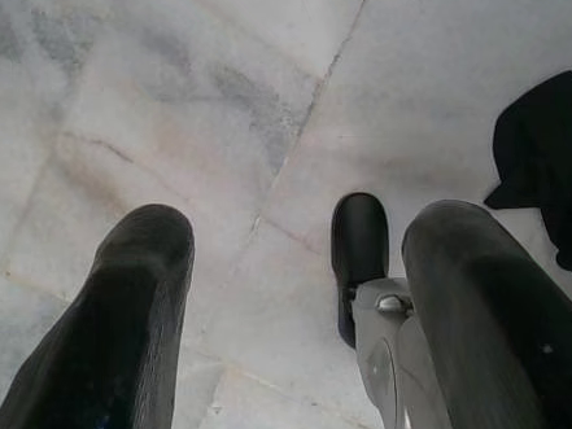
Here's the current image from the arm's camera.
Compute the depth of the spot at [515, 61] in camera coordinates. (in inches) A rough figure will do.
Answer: Approx. 25 in
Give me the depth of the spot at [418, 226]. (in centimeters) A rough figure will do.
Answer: Approx. 10 cm
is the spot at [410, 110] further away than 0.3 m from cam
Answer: Yes
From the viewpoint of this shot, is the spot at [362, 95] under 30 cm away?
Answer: No
